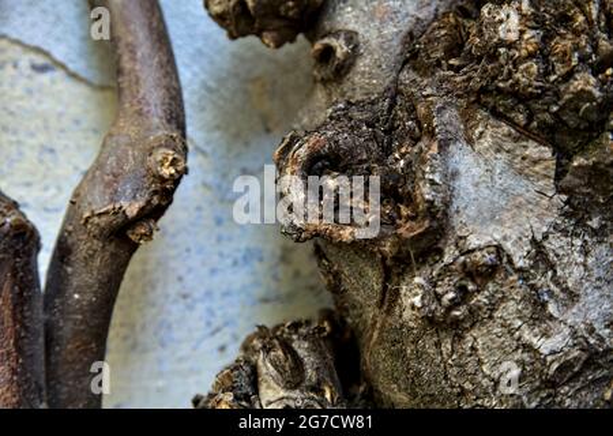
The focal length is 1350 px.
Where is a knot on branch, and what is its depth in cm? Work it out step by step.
Pixel: (363, 177)
Opposite edges: (281, 176), (443, 179)
Span in pixels = √((443 − 281)² + (179 − 176)²) = 162 px
True span ≈ 5.0 cm
Depth = focal length × true span / span in pixels = 1350 × 5.0 / 162 = 41.7 cm
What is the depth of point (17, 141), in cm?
53.5
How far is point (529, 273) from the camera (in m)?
0.411
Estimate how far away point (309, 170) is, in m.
0.421
